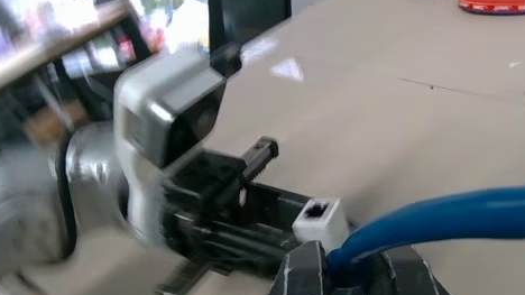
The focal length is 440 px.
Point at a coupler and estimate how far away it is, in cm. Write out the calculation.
Pixel: (319, 221)
Edges: (292, 225), (349, 225)
Apparent size = 349 - 292 = 57 px
Actual size: about 2.8 cm
Distance = focal length * actual size / apparent size = 440 * 2.8 / 57 = 21.6 cm
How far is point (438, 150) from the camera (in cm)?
29.5
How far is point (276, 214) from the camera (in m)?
0.240
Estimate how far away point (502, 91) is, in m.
0.318
